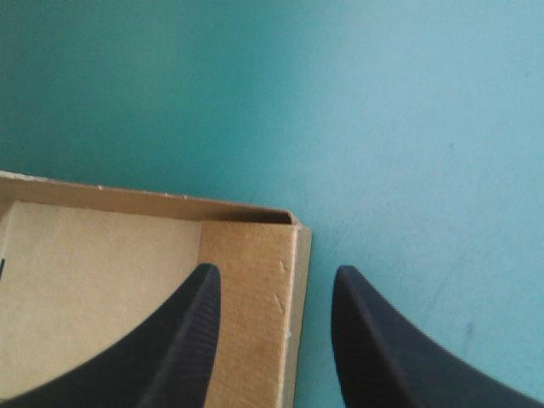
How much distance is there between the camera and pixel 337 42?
0.379 metres

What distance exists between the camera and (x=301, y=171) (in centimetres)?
36.0

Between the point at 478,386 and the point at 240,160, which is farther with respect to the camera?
the point at 240,160

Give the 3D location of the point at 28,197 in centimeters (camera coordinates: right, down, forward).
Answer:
(-20.8, 1.1, 36.3)

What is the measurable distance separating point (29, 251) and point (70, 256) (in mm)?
41

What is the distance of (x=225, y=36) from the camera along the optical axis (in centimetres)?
39.7

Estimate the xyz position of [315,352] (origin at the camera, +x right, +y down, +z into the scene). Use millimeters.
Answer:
(35, 131, 329)

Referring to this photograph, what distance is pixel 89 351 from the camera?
0.353m

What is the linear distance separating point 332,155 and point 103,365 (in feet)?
0.997

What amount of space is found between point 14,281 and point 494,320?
0.397 metres

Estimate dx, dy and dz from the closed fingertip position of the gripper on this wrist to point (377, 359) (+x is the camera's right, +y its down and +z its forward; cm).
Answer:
(1.8, 0.0, -4.5)

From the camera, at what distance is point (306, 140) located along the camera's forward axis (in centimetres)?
36.5

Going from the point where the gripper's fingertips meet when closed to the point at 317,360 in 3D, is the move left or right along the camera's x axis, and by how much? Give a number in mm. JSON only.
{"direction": "right", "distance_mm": 35}

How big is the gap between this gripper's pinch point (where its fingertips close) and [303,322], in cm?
22.7

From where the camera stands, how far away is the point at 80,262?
0.370m

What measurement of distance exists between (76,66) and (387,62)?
0.296 metres

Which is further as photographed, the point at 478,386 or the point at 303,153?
the point at 303,153

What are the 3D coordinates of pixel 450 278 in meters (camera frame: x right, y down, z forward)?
(0.137, 0.072, 0.323)

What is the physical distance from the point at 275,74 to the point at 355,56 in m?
0.072

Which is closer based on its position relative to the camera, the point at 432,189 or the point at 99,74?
the point at 432,189

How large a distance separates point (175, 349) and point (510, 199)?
0.323m

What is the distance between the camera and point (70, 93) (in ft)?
1.350

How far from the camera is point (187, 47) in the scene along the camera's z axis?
0.401 metres

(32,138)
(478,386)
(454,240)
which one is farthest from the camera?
(32,138)

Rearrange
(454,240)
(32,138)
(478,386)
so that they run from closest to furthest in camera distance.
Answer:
(478,386) < (454,240) < (32,138)

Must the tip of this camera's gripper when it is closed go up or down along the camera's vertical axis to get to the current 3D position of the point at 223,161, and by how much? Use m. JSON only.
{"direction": "up", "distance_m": 0.053}

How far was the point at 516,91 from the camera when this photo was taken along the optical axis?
0.343 metres
